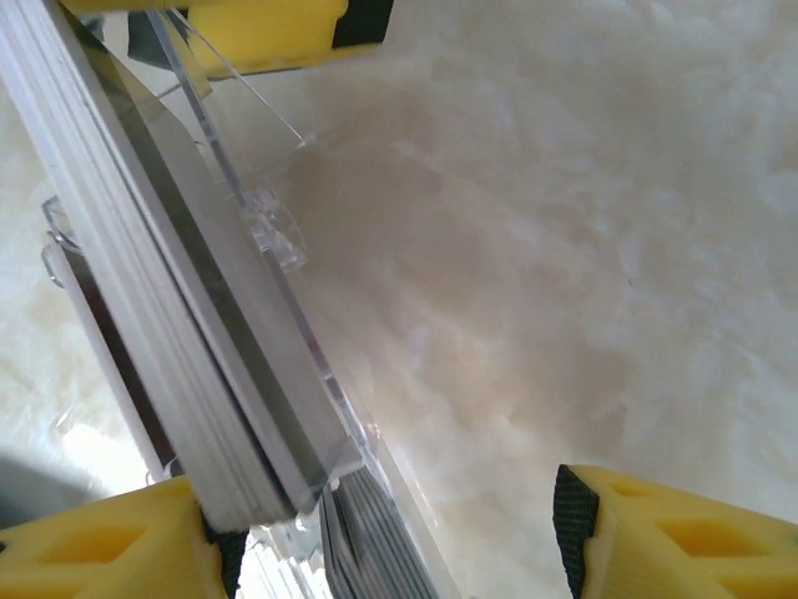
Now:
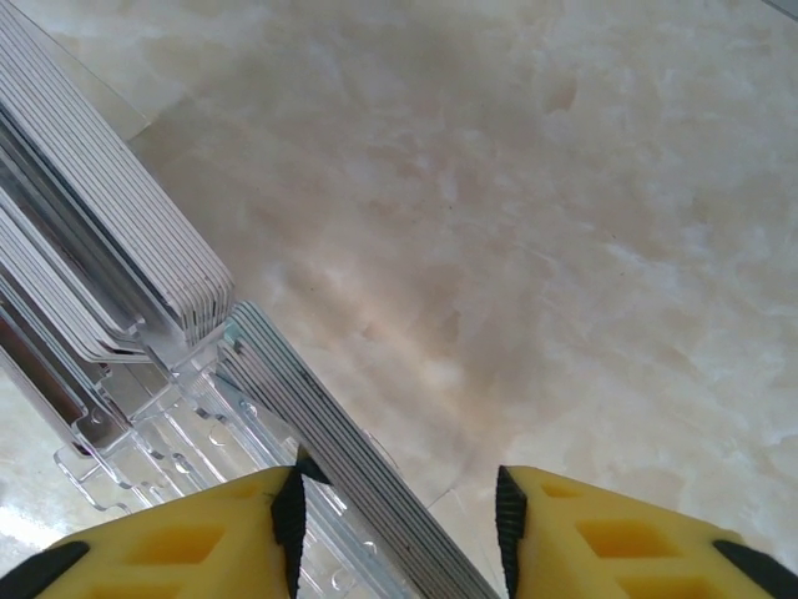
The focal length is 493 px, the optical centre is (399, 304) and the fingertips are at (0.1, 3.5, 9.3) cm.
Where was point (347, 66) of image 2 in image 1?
[522, 108]
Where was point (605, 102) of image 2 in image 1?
out of view
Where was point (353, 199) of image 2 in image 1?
[514, 261]
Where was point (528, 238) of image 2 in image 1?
[725, 327]
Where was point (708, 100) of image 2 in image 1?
out of view
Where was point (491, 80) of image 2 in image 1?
[699, 131]
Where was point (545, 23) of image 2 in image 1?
[779, 59]
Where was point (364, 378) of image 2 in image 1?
[502, 470]
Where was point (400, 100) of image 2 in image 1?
[582, 150]
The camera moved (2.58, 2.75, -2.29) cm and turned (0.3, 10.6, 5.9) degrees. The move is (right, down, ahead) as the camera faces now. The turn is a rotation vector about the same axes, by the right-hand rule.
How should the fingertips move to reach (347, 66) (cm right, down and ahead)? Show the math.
In image 1: (522, 108)
Lens distortion: small
With the camera's turn undone = (522, 108) rotated by (-0.3, -10.6, -5.9) degrees = (408, 109)
Shift in x = 408 − 347 = 61 px
Pixels from centre = 408 − 399 = 9 px
Depth = (focal length × move right − pixels from centre × move ahead) / shift = (493 × 2.58 − 9 × (-2.29)) / 61 = (1271.94 − (-20.61)) / 61 = 1292.55 / 61 = 21.2 cm
Right of the camera = (x − centre x) × depth / focal length = (347 − 399) × 21.2 / 493 = -2.2 cm
Down from the camera = (y − centre y) × depth / focal length = (66 − 304) × 21.2 / 493 = -10.2 cm
From the fingertips = (right, down, depth) − fingertips = (-2.2, -10.2, 21.2) − (0.1, 3.5, 9.3) = (-2.3, -13.7, 11.9) cm
Would the fingertips close on that exact spot? no
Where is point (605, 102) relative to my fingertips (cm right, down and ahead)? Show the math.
In image 1: out of view, so can't triangulate
Depth by eye ≈ 21.3 cm
Right of the camera = (x − centre x) × depth / focal length = (605 − 399) × 21.3 / 493 = 8.9 cm
Down from the camera = (y − centre y) × depth / focal length = (102 − 304) × 21.3 / 493 = -8.7 cm
From the fingertips = (right, down, depth) − fingertips = (8.9, -8.7, 21.3) − (0.1, 3.5, 9.3) = (8.8, -12.2, 12.0) cm
Would the fingertips close on that exact spot? no
